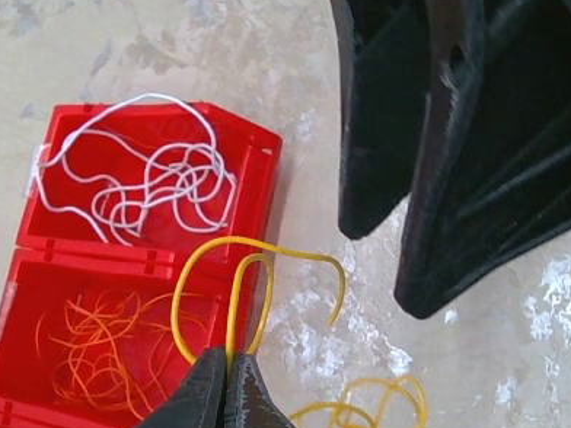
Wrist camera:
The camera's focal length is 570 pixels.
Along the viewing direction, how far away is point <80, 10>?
The range from the camera to point <80, 10> is 59.7 cm.
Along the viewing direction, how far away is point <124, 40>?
The range from the camera to point <124, 40> is 56.5 cm.
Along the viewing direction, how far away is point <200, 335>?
The range from the camera to point <200, 335> is 42.8 cm.
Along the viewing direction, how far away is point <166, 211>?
The range from the camera to point <166, 211> is 48.2 cm.
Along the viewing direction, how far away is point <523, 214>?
The range from the camera to point <523, 214> is 16.2 cm.
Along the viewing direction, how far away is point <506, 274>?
The range from the camera to point <506, 274> is 39.2 cm.
